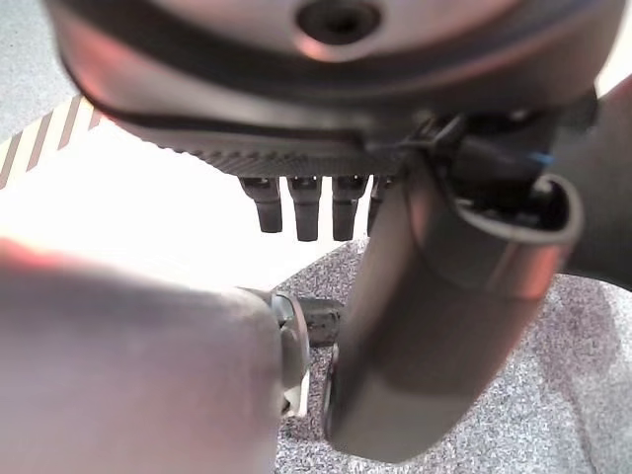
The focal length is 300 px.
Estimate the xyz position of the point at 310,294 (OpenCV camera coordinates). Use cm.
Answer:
(-3.0, 7.3, 48.8)

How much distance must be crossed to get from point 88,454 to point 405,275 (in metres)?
0.080

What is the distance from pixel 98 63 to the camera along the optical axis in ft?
0.178

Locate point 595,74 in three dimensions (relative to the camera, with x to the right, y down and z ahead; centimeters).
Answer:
(5.0, -3.3, 5.5)

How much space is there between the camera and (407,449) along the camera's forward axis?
9.8 centimetres

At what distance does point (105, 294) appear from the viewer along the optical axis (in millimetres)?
79

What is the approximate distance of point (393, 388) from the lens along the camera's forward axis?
8.7 cm

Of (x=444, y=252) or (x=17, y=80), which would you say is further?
(x=17, y=80)

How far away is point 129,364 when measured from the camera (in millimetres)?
78

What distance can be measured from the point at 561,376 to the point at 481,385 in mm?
525

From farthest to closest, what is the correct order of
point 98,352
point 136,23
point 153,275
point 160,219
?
point 160,219
point 153,275
point 98,352
point 136,23

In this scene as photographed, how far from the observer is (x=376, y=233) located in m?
0.082

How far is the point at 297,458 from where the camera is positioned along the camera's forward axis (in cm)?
42.6

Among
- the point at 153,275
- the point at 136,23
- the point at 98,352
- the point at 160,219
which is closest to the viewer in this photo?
the point at 136,23

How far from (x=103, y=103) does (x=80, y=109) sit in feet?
2.282

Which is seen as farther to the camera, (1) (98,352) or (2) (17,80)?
(2) (17,80)

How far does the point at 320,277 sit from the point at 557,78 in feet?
1.486

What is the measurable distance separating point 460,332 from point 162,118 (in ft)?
0.274

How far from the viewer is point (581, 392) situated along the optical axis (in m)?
0.460

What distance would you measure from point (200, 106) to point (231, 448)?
0.108 meters

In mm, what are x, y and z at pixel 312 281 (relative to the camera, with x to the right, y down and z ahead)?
(-27, 53, 494)

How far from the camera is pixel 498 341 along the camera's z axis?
0.072 meters

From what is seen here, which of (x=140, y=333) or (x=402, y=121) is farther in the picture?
(x=140, y=333)
